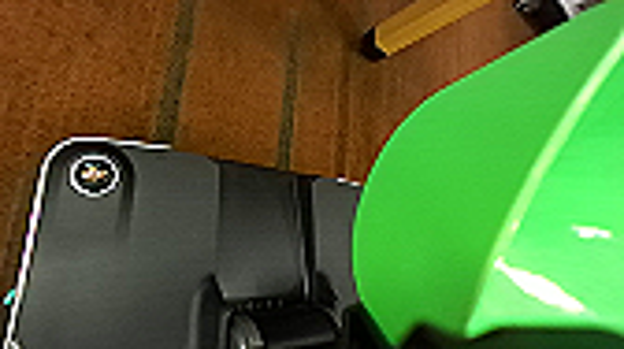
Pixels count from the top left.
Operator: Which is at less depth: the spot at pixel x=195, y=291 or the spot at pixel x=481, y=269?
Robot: The spot at pixel x=481, y=269.
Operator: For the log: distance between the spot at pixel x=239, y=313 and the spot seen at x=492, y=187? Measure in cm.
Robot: 44.8 cm.
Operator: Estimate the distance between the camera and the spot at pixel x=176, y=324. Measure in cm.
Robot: 45.0 cm.
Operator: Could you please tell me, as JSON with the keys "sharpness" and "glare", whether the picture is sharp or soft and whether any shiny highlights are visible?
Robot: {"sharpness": "soft", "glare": true}
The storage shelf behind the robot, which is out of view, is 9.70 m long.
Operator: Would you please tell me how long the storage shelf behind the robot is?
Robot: The storage shelf is 9.70 m long.
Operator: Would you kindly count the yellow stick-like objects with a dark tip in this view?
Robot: There is one yellow stick-like object with a dark tip.
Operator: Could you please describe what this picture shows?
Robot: A close-up view shows a glossy bright green curved object beside a black piece with a pale edge and a round fitting, over a reddish-brown surface with darker stripes and a yellow stick-like object near the top.
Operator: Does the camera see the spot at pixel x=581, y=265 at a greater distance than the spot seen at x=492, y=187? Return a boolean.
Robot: True
